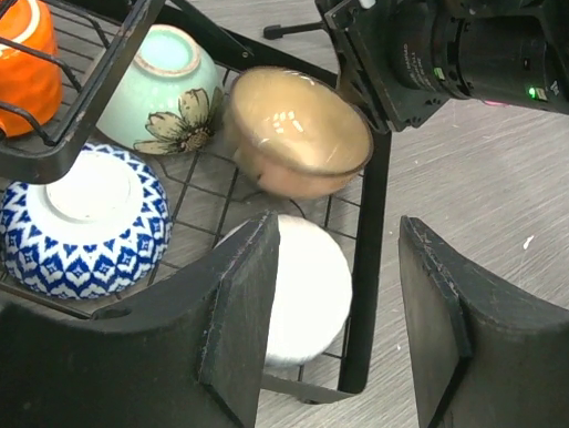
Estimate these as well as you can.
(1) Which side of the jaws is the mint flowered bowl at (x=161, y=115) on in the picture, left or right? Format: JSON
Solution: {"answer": "left"}
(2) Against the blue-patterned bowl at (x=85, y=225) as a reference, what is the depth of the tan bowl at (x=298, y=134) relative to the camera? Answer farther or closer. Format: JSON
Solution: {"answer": "farther"}
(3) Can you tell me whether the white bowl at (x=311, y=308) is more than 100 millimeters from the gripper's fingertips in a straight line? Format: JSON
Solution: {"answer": true}
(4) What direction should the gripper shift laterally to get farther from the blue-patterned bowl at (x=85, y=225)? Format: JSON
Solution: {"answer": "right"}
